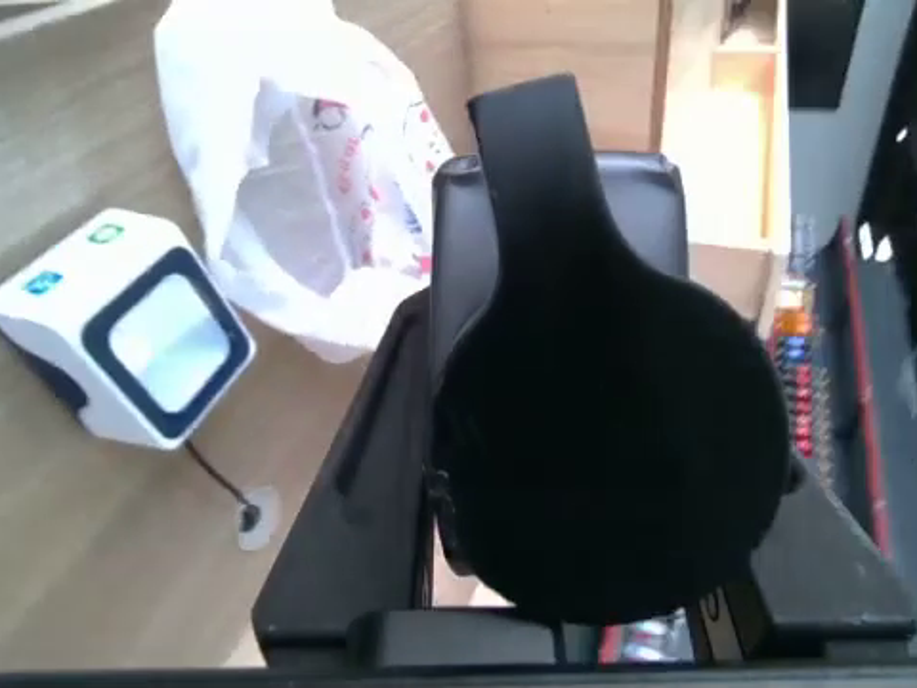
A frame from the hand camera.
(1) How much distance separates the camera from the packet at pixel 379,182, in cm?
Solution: Roughly 53.3 cm.
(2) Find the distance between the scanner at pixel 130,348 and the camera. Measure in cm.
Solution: Close to 34.4 cm.
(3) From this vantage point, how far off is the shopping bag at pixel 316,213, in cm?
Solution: I'd estimate 58.2 cm.
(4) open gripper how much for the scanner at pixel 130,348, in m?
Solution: The scanner at pixel 130,348: about 0.103 m.
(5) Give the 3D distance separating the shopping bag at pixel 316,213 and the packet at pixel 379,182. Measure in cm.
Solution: Around 8.4 cm.
